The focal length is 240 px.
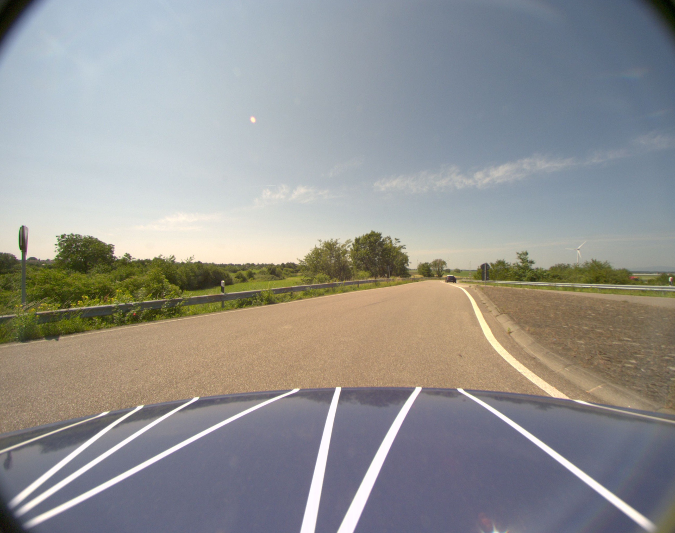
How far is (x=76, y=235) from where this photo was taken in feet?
179

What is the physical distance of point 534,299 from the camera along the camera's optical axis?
10336mm

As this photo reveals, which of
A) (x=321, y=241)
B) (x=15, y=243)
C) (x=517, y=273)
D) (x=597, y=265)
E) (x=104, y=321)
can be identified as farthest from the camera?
(x=597, y=265)

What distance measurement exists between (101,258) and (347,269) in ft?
205

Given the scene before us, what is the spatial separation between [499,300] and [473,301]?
1071 mm

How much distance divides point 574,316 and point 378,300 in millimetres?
7058

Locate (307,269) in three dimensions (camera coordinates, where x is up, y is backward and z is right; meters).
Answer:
(-0.04, -26.05, -3.49)

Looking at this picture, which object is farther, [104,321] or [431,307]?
[431,307]

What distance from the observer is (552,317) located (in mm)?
6874

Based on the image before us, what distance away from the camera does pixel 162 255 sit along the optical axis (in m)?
52.1

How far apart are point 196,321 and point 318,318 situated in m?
4.00

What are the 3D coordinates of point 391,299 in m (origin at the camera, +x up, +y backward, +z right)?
(-1.57, -12.43, 2.73)

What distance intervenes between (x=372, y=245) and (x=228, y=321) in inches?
1195

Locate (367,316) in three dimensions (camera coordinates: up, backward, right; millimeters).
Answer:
(-1586, -7899, 950)

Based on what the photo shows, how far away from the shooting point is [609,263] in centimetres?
6419

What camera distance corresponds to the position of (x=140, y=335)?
20.1ft

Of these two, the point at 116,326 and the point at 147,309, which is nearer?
the point at 116,326

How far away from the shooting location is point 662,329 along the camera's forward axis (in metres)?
5.28

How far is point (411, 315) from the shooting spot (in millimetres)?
8127

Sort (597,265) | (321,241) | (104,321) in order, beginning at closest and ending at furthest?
1. (104,321)
2. (321,241)
3. (597,265)

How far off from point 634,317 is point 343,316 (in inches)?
316

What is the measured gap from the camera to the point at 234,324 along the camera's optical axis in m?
7.15

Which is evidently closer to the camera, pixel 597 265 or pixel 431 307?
pixel 431 307
